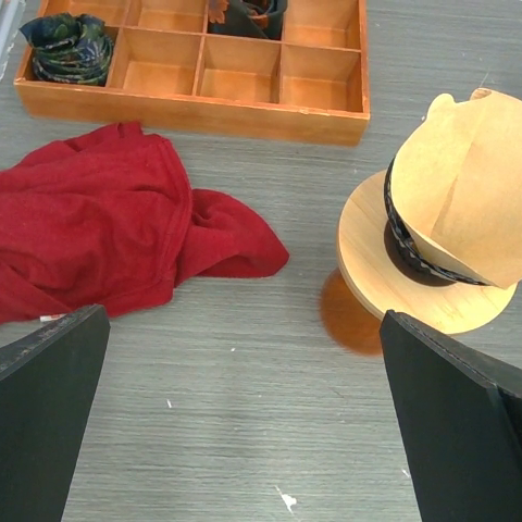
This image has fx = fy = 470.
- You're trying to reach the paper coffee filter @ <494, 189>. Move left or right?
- right
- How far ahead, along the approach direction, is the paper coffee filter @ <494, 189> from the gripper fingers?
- 12.6 cm
